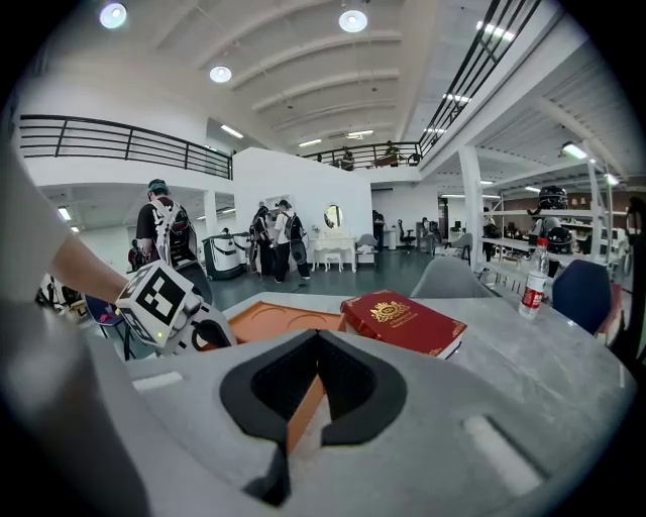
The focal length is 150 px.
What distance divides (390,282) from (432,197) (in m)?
4.522

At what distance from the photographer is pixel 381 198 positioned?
17.128 feet

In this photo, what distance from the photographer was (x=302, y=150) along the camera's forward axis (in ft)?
22.757

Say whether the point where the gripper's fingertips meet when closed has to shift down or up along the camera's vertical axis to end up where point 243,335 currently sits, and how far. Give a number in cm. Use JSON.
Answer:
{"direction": "down", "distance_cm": 11.3}

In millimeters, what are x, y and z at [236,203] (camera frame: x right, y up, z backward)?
(-2523, 1554, -4136)

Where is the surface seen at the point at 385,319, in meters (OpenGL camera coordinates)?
(0.153, -0.153, -0.327)

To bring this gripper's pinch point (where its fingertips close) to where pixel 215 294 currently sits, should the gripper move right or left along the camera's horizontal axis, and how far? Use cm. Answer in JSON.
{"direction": "left", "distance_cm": 198.4}

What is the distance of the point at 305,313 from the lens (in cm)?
34.7

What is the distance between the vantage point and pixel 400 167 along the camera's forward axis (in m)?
4.159

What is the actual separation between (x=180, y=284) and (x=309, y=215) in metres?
3.592

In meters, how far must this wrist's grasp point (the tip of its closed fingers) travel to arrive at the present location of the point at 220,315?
0.212

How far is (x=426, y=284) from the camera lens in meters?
0.741

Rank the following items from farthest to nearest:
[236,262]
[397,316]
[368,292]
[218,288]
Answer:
[236,262] > [218,288] > [368,292] > [397,316]

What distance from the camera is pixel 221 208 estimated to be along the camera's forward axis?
533.6cm

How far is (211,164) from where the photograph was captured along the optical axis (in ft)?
11.887

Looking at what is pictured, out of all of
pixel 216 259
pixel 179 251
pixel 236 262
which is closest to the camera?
pixel 179 251

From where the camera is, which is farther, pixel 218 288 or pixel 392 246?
pixel 392 246

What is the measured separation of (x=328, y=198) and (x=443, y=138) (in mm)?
2879

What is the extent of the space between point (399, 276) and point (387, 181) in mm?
3268

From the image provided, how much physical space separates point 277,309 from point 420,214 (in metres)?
6.218

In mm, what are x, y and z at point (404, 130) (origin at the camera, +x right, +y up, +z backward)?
(3424, 5052, -4684)

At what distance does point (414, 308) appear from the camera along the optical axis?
0.346m

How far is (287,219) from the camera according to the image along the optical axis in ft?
8.889

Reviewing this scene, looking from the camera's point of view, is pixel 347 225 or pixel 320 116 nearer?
pixel 347 225

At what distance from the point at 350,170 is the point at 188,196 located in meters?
5.358

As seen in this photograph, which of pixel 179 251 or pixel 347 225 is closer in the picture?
pixel 179 251

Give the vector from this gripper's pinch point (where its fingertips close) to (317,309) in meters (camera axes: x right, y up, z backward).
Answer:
(-0.002, -0.132, -0.390)
